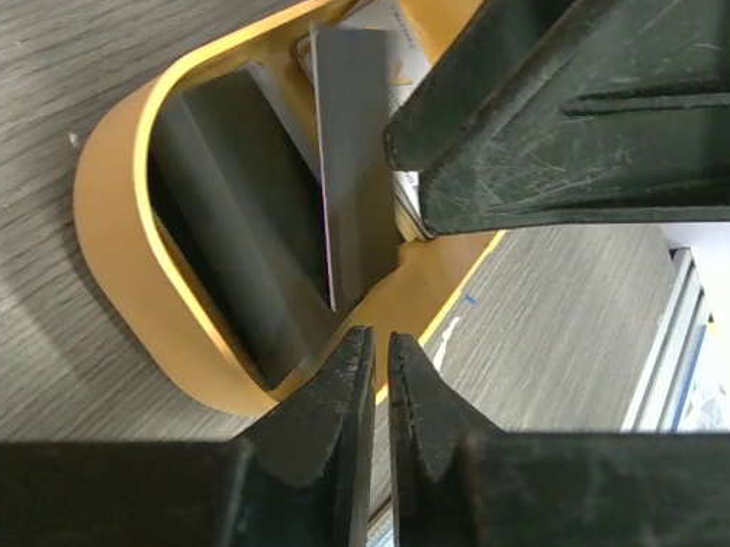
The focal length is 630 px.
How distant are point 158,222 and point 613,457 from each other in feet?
0.54

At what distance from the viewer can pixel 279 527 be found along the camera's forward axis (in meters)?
0.05

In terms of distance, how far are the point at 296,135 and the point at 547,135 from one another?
100 millimetres

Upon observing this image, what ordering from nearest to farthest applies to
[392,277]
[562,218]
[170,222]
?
[562,218]
[170,222]
[392,277]

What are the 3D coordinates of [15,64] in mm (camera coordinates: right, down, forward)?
(-87, -52, 157)

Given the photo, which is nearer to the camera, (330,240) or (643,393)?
(330,240)

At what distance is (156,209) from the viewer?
180 mm

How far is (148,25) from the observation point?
18.5 cm

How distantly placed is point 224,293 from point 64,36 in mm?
80

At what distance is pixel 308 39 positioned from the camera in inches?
8.47

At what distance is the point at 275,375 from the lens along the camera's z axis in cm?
18.9

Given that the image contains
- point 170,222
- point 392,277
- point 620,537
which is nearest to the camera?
point 620,537

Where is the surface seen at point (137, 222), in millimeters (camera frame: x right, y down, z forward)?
(-48, -11, 135)

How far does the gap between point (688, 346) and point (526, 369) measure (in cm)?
25.7

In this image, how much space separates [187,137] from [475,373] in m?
0.17

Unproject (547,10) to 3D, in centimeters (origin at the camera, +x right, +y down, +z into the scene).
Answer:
(4.5, -6.5, 15.2)

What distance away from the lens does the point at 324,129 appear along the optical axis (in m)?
0.20

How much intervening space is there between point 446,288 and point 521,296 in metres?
0.12

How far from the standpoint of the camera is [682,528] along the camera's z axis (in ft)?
0.10

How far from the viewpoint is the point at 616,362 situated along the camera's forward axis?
0.39 m

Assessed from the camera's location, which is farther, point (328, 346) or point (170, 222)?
point (328, 346)

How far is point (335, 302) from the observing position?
8.07 inches

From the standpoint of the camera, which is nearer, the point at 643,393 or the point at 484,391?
the point at 484,391
